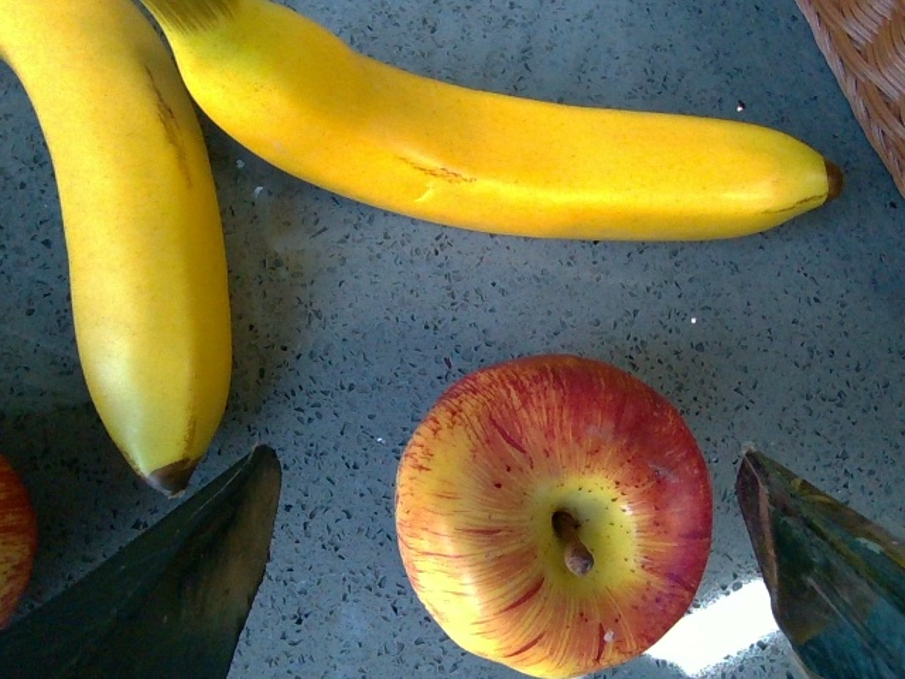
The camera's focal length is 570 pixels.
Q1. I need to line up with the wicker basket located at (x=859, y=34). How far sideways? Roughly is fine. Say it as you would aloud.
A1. one hundred forty millimetres right

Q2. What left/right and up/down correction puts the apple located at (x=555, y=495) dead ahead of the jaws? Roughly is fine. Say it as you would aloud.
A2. thirteen millimetres right, sixteen millimetres down

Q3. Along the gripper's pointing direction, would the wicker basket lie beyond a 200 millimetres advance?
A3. no

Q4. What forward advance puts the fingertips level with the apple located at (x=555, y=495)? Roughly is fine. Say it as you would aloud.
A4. eight millimetres

